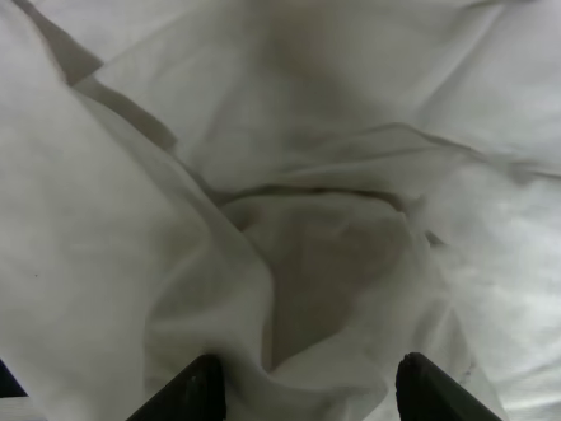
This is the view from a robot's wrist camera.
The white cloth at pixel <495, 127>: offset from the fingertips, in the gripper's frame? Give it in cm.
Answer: Right by 6 centimetres; up by 4 centimetres; forward by 7 centimetres
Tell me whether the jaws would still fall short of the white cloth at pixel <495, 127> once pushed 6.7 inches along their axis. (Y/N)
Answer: N
